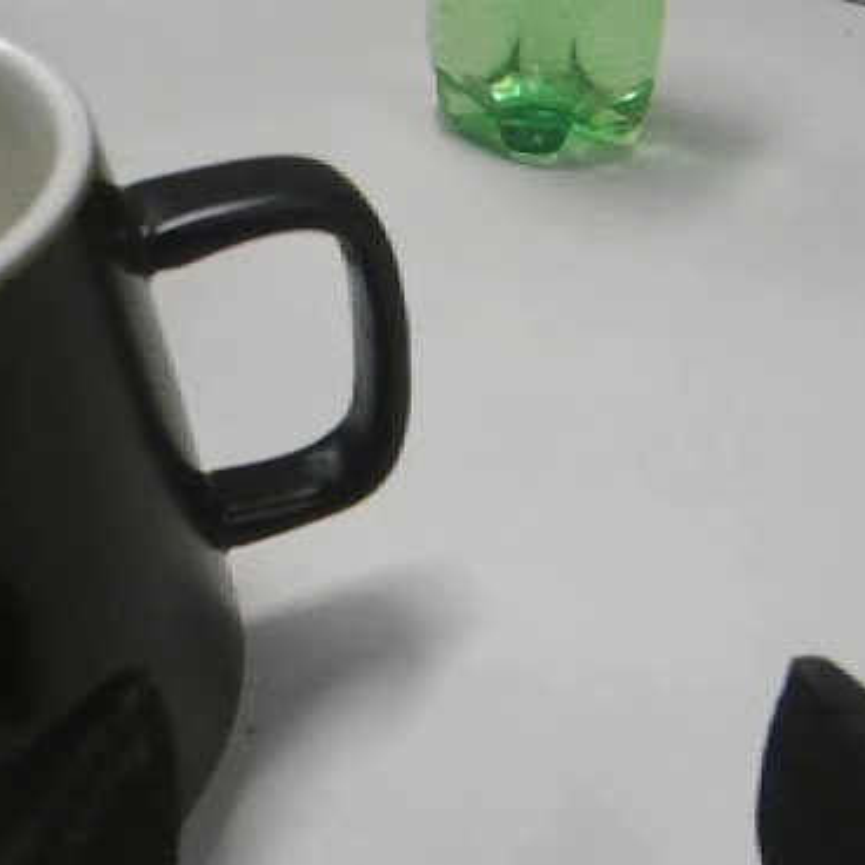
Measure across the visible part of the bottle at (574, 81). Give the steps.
Real size ~ 5.7 cm
Endpoints: (438, 81), (652, 81)
Size in the image = 652 - 438 = 214 px
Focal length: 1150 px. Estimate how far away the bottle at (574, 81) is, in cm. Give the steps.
Depth = focal length * real size / size in the image = 1150 * 5.7 / 214 = 30.6 cm
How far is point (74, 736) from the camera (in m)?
0.101
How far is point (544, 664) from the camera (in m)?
0.179
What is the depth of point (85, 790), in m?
0.095
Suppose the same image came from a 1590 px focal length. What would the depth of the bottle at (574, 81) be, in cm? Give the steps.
Depth = focal length * real size / size in the image = 1590 * 5.7 / 214 = 42.4 cm
